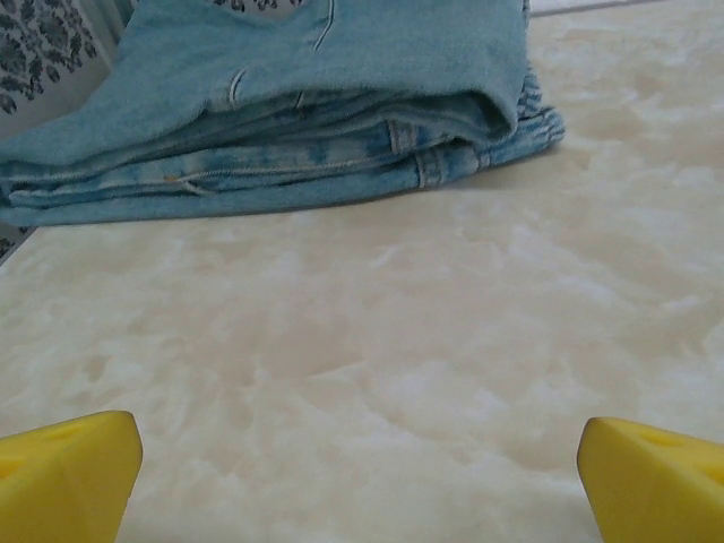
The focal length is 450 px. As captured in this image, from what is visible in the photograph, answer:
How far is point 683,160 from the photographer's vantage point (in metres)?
0.221

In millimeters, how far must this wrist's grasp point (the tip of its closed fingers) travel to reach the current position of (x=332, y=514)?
55

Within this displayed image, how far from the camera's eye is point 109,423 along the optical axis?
0.085m

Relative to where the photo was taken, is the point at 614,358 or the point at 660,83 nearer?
the point at 614,358

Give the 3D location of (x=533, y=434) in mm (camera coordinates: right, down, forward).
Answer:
(56, 50, 139)

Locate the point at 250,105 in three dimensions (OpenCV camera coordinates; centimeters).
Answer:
(-5.2, -8.5, 22.3)

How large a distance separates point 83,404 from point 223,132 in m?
0.147

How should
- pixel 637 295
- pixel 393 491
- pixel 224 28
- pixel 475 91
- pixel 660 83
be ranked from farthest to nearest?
pixel 224 28
pixel 660 83
pixel 475 91
pixel 637 295
pixel 393 491

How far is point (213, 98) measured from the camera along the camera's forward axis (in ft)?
0.721

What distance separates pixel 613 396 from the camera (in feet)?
0.469

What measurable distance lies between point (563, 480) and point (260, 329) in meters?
0.124

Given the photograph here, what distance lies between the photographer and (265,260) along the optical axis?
0.725ft

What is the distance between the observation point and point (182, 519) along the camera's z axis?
139 mm

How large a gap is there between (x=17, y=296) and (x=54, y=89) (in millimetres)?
250

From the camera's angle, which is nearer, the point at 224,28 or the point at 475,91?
the point at 475,91

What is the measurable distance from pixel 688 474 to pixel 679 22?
39.9cm

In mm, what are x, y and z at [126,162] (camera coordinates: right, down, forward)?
(-133, -66, 257)

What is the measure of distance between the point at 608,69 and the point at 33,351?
0.382 meters

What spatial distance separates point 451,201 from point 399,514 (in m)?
0.151

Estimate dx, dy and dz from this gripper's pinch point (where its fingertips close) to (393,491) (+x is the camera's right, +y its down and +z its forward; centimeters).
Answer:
(1.1, 3.1, 4.0)

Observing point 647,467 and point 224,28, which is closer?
point 647,467

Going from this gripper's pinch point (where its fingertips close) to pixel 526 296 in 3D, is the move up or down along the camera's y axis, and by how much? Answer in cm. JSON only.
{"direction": "up", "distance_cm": 2.6}

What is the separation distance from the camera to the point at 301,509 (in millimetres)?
135

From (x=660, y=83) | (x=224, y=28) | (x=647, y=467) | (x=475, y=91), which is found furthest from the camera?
(x=224, y=28)

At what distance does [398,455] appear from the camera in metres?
0.142

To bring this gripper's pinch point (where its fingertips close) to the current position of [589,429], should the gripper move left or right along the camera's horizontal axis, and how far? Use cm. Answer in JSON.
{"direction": "right", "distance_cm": 4.8}

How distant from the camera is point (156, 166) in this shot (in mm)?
252
